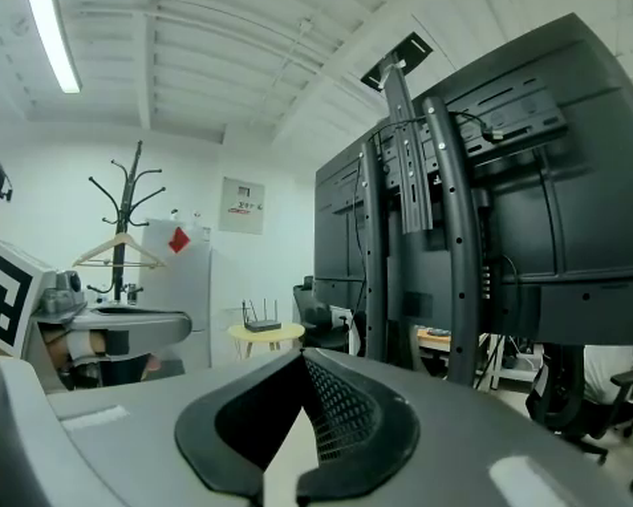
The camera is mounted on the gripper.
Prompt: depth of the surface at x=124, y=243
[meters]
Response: 0.668

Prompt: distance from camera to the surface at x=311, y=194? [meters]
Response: 2.640

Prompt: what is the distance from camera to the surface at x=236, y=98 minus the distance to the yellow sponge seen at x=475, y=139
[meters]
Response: not in the image

